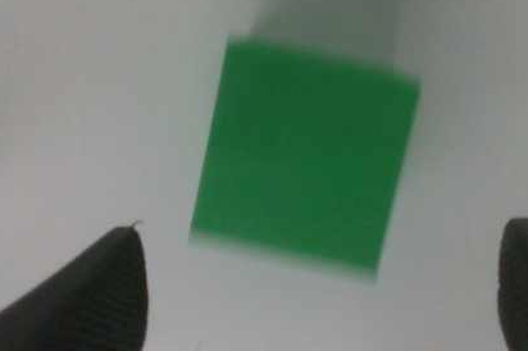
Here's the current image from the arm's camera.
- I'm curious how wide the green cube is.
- 4.9 centimetres.
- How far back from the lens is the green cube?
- 14.5 centimetres.
